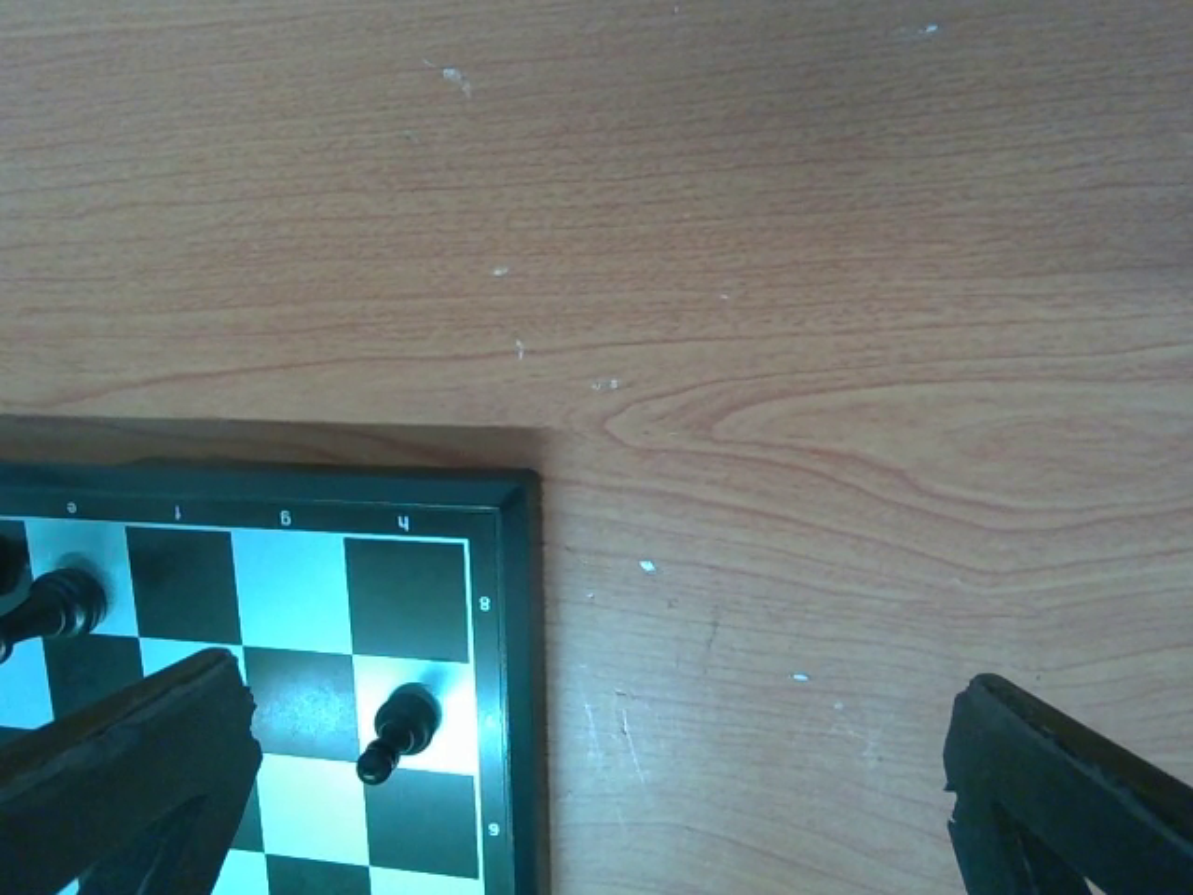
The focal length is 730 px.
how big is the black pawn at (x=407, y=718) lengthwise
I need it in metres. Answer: approx. 0.025 metres
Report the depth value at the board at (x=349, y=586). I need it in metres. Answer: approx. 0.184 metres
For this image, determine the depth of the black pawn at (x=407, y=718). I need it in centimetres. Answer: approx. 18.3 centimetres
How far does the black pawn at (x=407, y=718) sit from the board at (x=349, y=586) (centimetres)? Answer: approx. 3.6 centimetres
